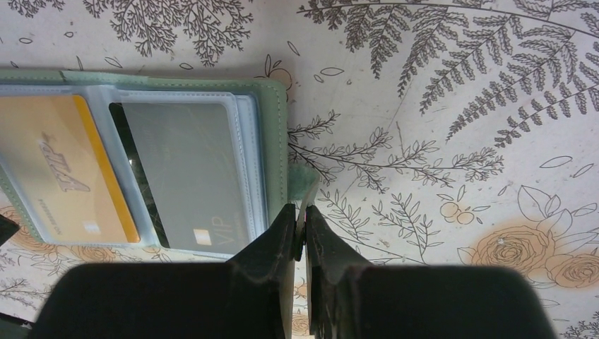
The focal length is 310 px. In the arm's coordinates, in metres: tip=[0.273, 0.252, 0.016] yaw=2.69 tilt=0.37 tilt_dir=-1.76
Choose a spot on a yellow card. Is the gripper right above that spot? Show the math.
Yellow card: at (53, 153)
Spot straight below the gripper: (303, 197)
Offset right in the image ≈ -0.119 m
Offset up in the image ≈ 0.028 m
Image right, in the arm's axes = (cos(yaw), sin(yaw)) = (cos(2.69), sin(2.69)) = (-0.900, 0.436)
Image up, in the arm's axes = (-sin(yaw), cos(yaw)) = (-0.436, -0.900)
Move = offset right × image right + offset up × image up = -0.119 × (-0.900, 0.436) + 0.028 × (-0.436, -0.900) = (0.095, -0.077) m
Goal = tip + move = (0.273, 0.252) + (0.095, -0.077) = (0.368, 0.175) m
Length of the move = √(0.095² + (-0.077)²) = 0.122 m
Lined up (within 0.02 m)? 0.122 ≥ 0.02, so no
